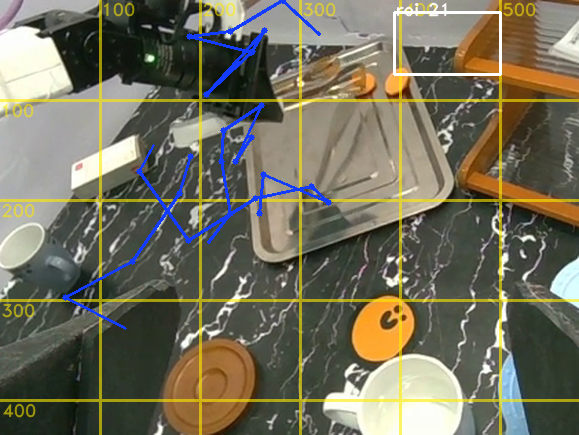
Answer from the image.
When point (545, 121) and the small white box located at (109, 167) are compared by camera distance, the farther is the small white box located at (109, 167).
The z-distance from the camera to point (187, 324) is 29.1 inches.
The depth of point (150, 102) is 41.9 inches.
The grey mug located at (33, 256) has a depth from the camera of 31.1 inches.
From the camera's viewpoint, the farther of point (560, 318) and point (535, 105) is point (535, 105).
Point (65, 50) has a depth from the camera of 21.1 inches.
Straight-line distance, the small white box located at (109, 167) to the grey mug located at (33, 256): 7.7 inches.
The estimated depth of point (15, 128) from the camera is 37.4 inches.
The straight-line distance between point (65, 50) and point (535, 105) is 20.8 inches.
